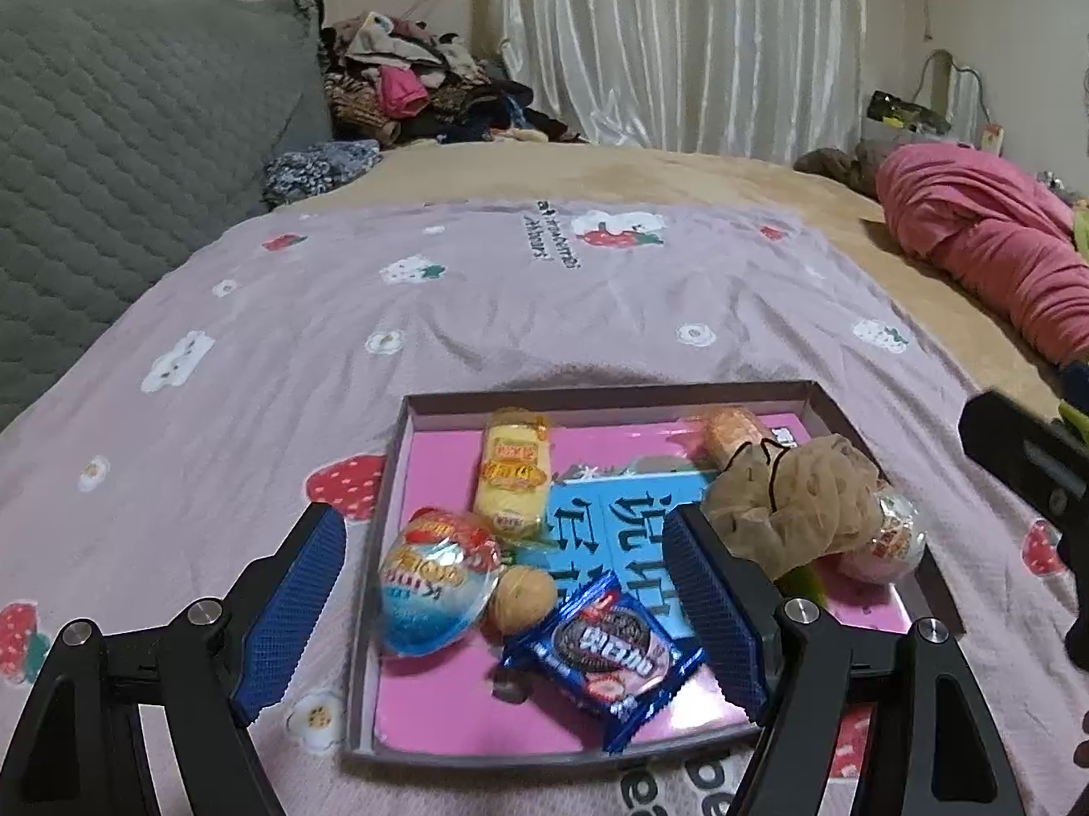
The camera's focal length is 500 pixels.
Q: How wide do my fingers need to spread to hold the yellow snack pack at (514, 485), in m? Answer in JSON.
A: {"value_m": 0.039}
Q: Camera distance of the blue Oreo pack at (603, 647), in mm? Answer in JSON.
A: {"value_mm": 186}
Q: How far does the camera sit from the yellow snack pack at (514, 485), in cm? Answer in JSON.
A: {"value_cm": 26.7}
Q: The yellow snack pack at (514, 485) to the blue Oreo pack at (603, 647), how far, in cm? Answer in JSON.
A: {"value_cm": 10.5}
